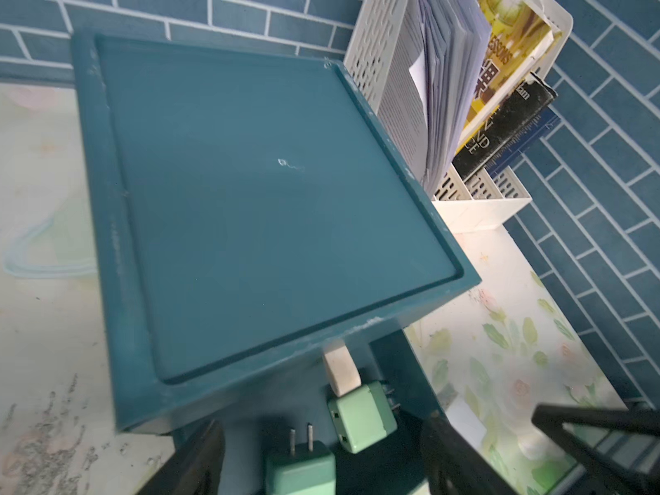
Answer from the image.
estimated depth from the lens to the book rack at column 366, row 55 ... 43 centimetres
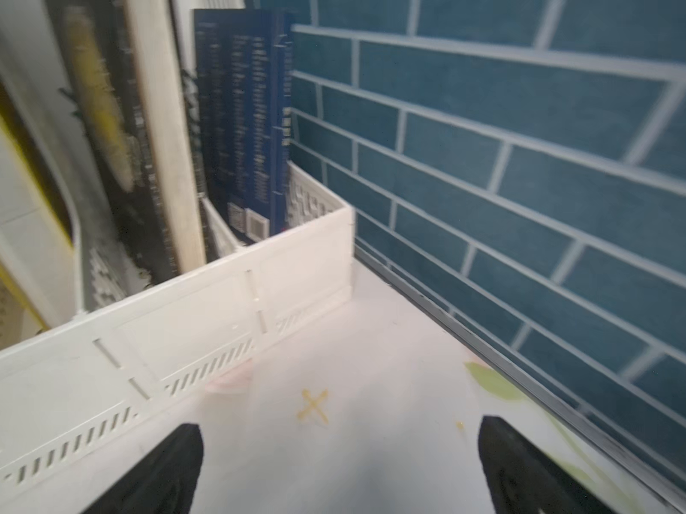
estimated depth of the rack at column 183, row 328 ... 17 centimetres
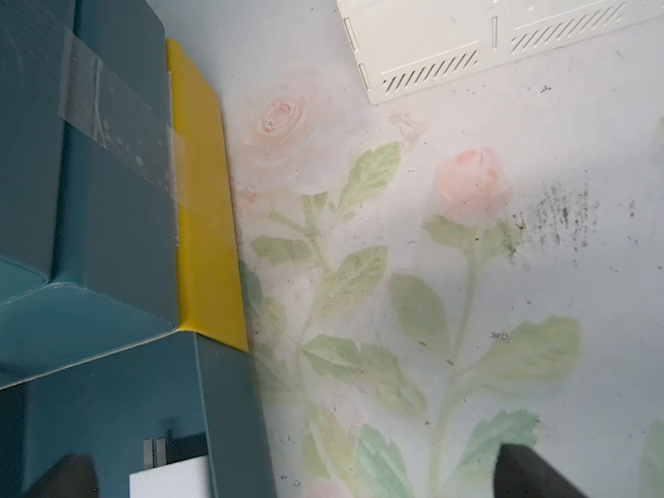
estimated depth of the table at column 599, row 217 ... 25 centimetres
